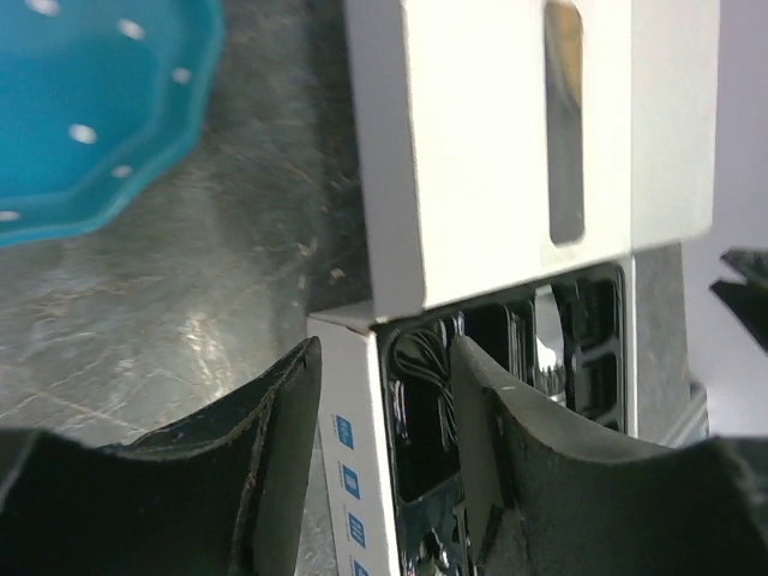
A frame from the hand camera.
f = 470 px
fingertip distance (the box at (529, 156)) (inches): 7.3
